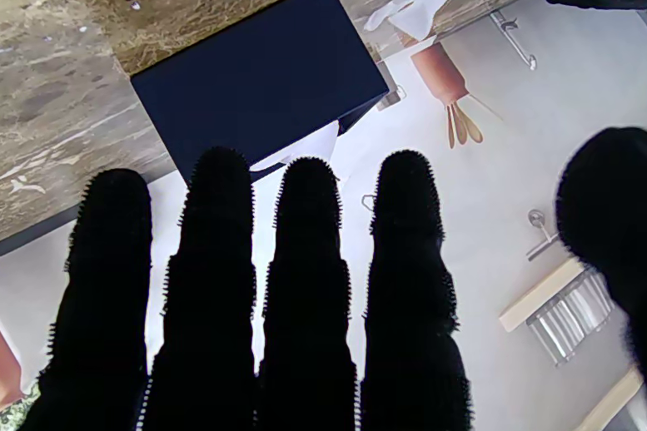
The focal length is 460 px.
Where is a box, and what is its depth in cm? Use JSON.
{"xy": [257, 77], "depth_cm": 25.2}
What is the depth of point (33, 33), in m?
0.171
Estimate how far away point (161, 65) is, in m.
0.250
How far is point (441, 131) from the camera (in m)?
0.733
